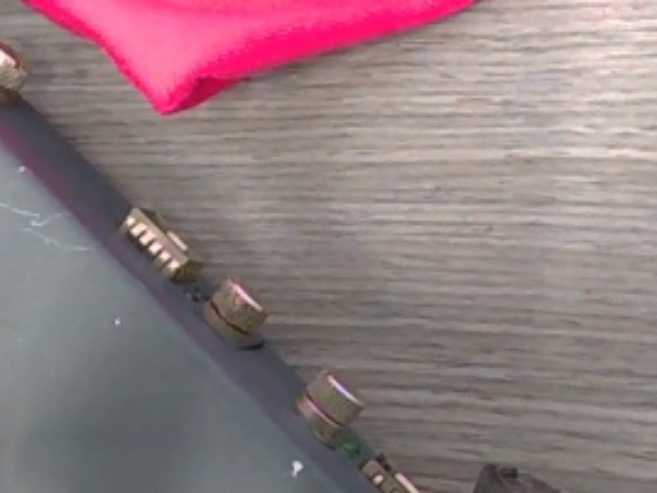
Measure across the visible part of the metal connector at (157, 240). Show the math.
Real span ≈ 1.7 cm
Endpoints: (131, 212), (193, 278)
Span in the image = √((193 - 131)² + (278 - 212)²) = 91 px
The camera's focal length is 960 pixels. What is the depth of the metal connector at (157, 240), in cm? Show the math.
Distance from the camera = focal length · real span / span in the image = 960 · 1.7 / 91 = 17.9 cm
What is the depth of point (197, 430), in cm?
16.2
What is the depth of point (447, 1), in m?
0.17
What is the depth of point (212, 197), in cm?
19.3
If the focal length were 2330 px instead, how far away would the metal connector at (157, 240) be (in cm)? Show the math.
Distance from the camera = focal length · real span / span in the image = 2330 · 1.7 / 91 = 43.5 cm
